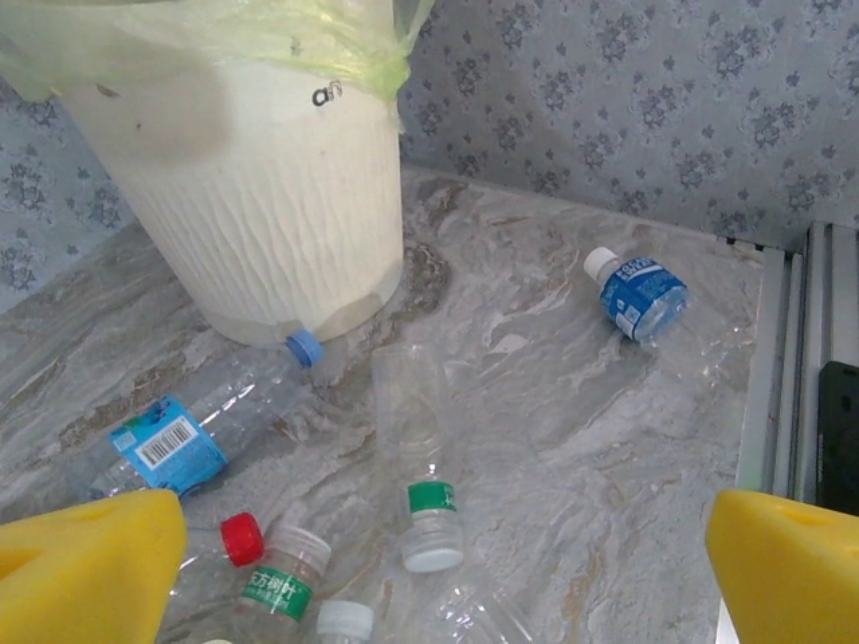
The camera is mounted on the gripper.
> how far left or right do the fingers have to go to be in line with the bin near [257, 201]
In cm, please.
left 12.7 centimetres
> how far till the fingertips are even with the bin near [257, 201]
In cm, please.
29.0 centimetres
